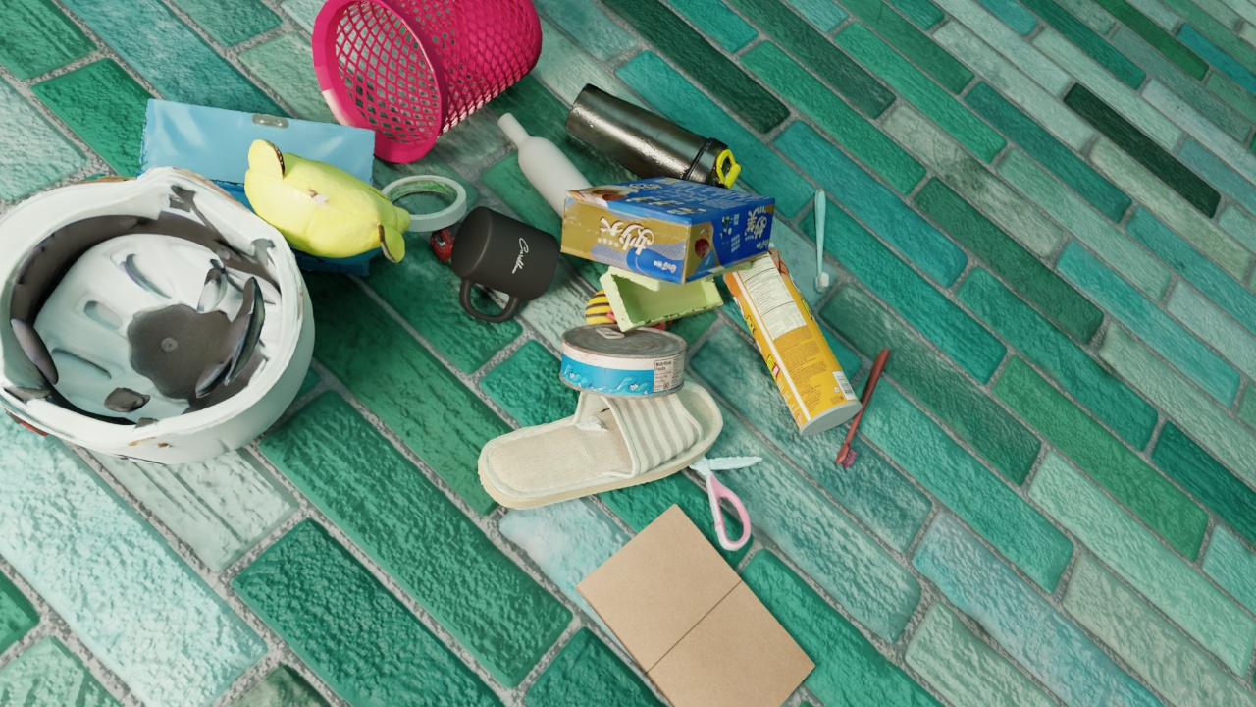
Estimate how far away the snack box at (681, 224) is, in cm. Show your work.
Edge pixels: (565, 206), (769, 248)
True span across the view ≈ 22.9 cm
Apparent span = √((769 - 565)² + (248 - 206)²) = 208 px
Focal length ≈ 900 px
Distance from the camera = focal length × true span / apparent span = 900 × 22.9 / 208 = 99.1 cm
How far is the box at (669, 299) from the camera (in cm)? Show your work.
Edge pixels: (607, 301), (712, 276)
True span across the view ≈ 12.0 cm
Apparent span = √((712 - 607)² + (301 - 276)²) = 108 px
Distance from the camera = focal length × true span / apparent span = 900 × 12.0 / 108 = 100.0 cm
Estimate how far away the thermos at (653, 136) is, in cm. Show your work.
Edge pixels: (569, 111), (733, 183)
True span across the view ≈ 22.4 cm
Apparent span = √((733 - 569)² + (183 - 111)²) = 179 px
Distance from the camera = focal length × true span / apparent span = 900 × 22.4 / 179 = 112.6 cm
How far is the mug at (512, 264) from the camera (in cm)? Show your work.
Edge pixels: (517, 219), (477, 319)
True span across the view ≈ 11.4 cm
Apparent span = √((517 - 477)² + (319 - 219)²) = 108 px
Distance from the camera = focal length × true span / apparent span = 900 × 11.4 / 108 = 95.0 cm
